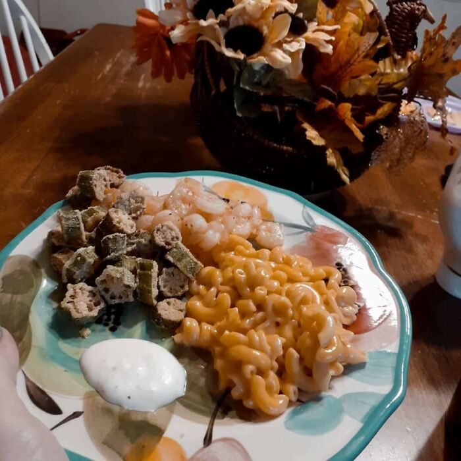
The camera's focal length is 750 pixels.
Q: So how far away from us is the white ranch dip in this picture?
A: 41.8 centimeters
Q: Longest visible extent of the white ranch dip?
A: 6.1 centimeters
Q: Please tell me how long the fried okra piece at pixel (147, 281) is.
A: 2.8 centimeters
